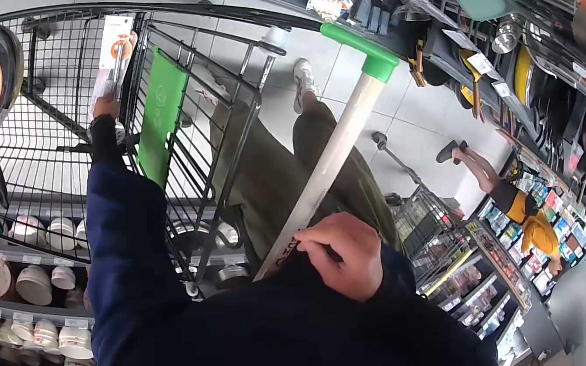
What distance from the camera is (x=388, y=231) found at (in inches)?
22.75

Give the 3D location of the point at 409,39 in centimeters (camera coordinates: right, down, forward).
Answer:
(62.2, -72.5, 115.3)

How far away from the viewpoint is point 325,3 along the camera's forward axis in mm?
872

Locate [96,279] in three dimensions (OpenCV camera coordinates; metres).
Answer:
(-0.219, 0.112, 0.232)

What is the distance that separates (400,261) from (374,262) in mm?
286

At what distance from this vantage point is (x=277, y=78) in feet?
4.009

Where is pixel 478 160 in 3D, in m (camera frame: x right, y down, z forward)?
(2.010, -0.234, 2.398)

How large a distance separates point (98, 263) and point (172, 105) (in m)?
0.275

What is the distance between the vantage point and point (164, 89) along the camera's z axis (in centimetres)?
41.7

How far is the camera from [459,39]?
16.24 inches

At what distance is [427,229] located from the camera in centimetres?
146.4

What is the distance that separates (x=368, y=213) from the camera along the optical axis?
596 millimetres

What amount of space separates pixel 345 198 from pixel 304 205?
29.5cm

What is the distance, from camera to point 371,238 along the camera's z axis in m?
0.269

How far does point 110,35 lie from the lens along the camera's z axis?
464 millimetres
